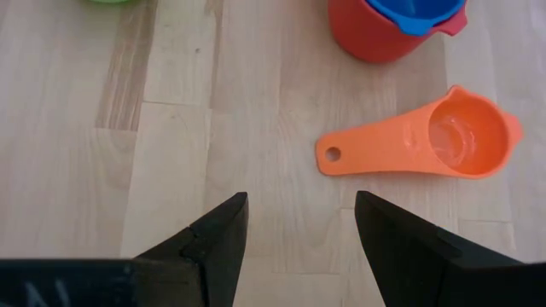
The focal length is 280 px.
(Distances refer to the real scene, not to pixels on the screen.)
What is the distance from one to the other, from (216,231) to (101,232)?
13.6 cm

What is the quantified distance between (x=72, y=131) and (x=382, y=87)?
223mm

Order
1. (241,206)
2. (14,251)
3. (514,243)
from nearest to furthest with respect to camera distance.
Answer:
1. (241,206)
2. (14,251)
3. (514,243)

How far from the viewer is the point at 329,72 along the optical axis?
21.1 centimetres

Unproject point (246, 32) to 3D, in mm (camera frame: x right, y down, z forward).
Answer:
(-21, -92, 208)

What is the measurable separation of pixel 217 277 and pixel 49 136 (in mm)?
174

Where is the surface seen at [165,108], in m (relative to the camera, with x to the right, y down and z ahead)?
(-0.075, -0.031, 0.188)

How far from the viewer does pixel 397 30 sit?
17.2cm

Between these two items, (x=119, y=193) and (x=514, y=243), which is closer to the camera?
(x=119, y=193)

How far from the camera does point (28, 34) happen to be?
18.5cm

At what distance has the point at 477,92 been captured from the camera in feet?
0.749

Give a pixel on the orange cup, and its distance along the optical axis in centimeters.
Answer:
(426, 140), 18.0 centimeters

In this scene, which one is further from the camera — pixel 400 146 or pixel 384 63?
pixel 384 63

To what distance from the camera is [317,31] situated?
217 mm

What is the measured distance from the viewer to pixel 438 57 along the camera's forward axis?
0.752 ft

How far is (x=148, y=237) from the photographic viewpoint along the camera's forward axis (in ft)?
0.560

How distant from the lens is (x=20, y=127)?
17.3 centimetres

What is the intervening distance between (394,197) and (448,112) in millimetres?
74
